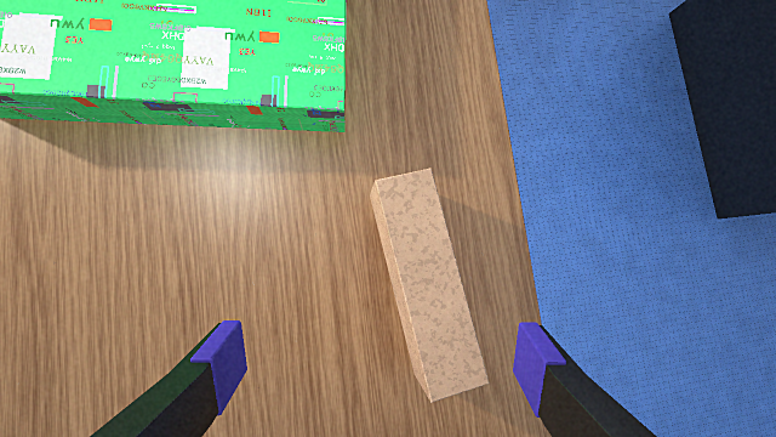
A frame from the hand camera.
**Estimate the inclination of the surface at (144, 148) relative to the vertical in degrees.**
90

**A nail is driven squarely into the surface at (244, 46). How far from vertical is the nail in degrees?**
0

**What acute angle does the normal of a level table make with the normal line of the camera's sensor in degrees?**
10

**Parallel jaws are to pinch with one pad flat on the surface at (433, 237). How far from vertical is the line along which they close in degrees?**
0

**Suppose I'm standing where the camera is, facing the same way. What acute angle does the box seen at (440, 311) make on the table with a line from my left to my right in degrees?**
76

